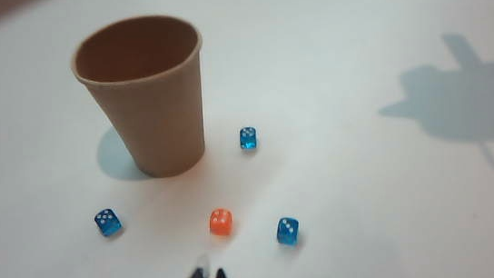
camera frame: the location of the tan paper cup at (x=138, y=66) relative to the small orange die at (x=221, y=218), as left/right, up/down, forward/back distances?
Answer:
6.1 centimetres to the left / 9.7 centimetres up / 4.1 centimetres forward
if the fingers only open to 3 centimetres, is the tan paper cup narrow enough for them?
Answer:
no
